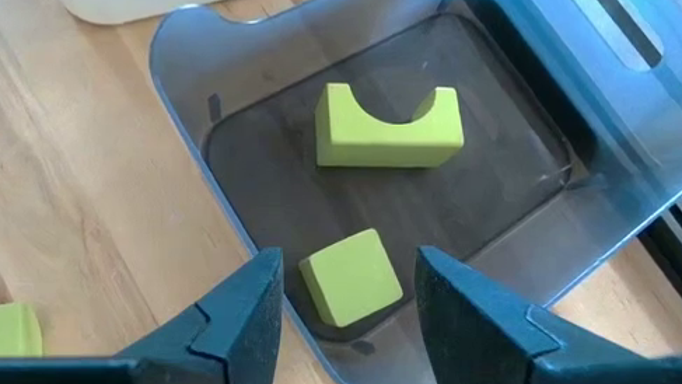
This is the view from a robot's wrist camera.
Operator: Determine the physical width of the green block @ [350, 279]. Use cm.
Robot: 3.4
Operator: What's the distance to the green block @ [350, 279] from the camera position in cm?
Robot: 17.8
